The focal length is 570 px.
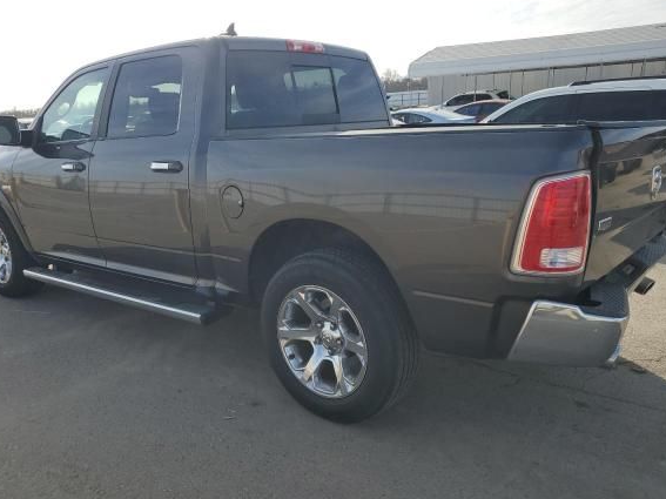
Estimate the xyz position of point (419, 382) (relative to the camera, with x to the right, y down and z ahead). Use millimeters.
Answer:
(522, 798, 3434)

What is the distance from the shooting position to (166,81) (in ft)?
11.6

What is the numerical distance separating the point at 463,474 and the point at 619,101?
6083mm

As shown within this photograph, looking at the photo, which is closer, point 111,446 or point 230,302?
point 111,446

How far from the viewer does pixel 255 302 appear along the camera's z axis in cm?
332

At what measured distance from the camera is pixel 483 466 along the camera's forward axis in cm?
261

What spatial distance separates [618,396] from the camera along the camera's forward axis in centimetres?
319

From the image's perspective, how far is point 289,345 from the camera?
3.06 metres

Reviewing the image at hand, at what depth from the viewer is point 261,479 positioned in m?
2.53

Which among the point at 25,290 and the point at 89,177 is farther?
the point at 25,290

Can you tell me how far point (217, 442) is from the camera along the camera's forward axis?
9.27 feet

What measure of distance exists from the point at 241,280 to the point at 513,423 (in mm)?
1650

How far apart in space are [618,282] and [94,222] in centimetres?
322

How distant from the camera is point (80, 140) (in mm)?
3954

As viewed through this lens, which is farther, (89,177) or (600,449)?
(89,177)

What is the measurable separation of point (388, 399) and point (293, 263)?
82 cm

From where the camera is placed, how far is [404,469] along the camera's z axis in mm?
2598

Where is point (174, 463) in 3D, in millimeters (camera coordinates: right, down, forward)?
(-744, 1002, 2659)

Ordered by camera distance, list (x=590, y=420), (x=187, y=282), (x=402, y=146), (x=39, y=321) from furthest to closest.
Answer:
(x=39, y=321)
(x=187, y=282)
(x=590, y=420)
(x=402, y=146)

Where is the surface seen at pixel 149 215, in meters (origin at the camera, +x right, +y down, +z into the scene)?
(-1.12, -0.21, 3.46)

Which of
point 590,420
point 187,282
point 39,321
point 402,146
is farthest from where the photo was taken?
point 39,321

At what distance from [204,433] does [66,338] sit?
1.83 meters

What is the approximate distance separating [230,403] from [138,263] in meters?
1.20
